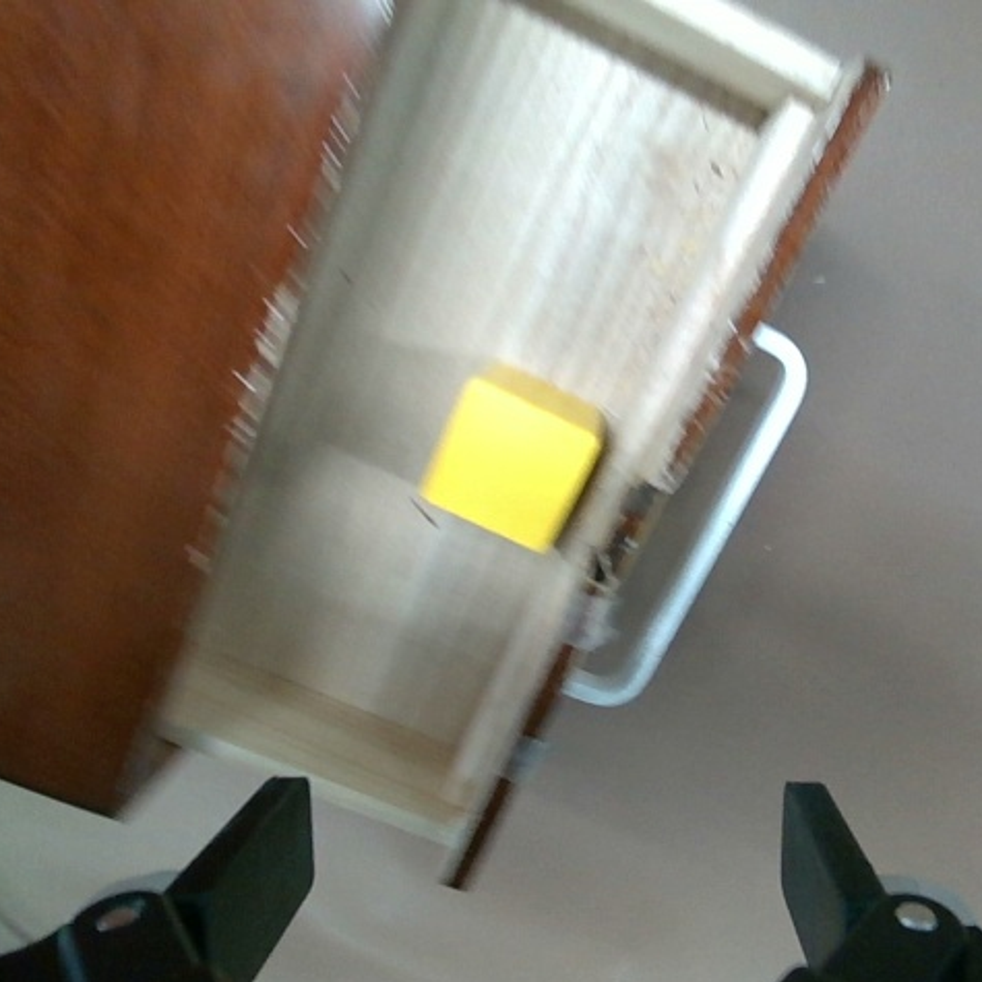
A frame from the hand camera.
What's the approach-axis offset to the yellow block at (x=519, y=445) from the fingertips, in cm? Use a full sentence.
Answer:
Looking down the gripper's axis, the fingertips are behind the yellow block at (x=519, y=445) by 12 cm.
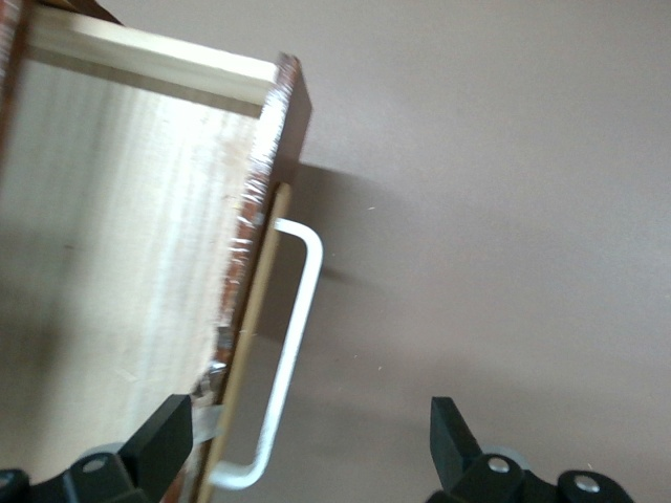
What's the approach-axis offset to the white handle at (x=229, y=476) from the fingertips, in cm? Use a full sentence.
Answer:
Looking down the gripper's axis, the fingertips are behind the white handle at (x=229, y=476) by 7 cm.
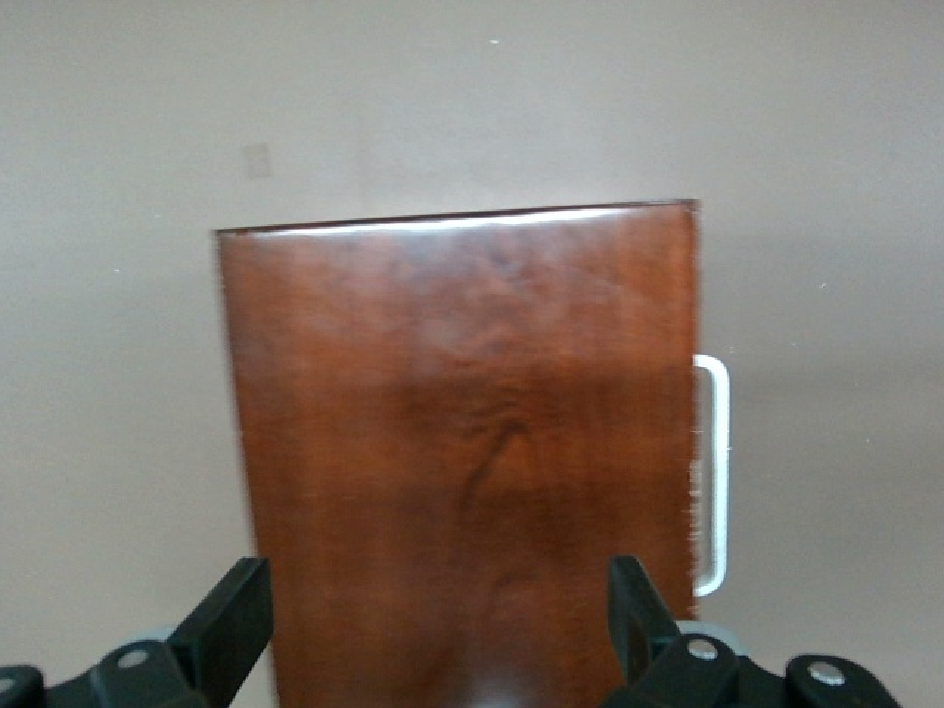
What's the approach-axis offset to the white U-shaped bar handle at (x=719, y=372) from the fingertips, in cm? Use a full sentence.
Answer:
Looking down the gripper's axis, the fingertips are behind the white U-shaped bar handle at (x=719, y=372) by 35 cm.
